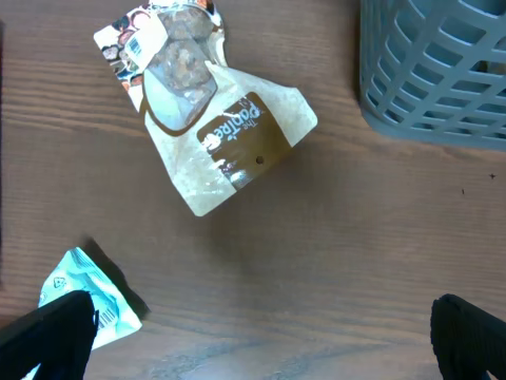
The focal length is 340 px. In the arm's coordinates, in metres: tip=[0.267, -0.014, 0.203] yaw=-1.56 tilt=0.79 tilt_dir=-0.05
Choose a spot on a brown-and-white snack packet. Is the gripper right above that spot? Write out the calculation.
Brown-and-white snack packet: pixel (228, 120)
Where the gripper would land: (247, 309)
Offset right in the image ≈ -0.021 m
Offset up in the image ≈ 0.161 m
Image right, in the arm's axes = (cos(yaw), sin(yaw)) = (cos(-1.56), sin(-1.56)) = (0.011, -1.000)
Image up, in the arm's axes = (-sin(yaw), cos(yaw)) = (1.000, 0.011)
Move = offset right · image right + offset up · image up = -0.021 · (0.011, -1.000) + 0.161 · (1.000, 0.011) = (0.161, 0.023) m
Goal = tip + move = (0.267, -0.014) + (0.161, 0.023) = (0.428, 0.009) m
Distance to move = √(0.161² + 0.023²) = 0.163 m
Lined up (within 0.02 m)? 0.163 ≥ 0.02, so no
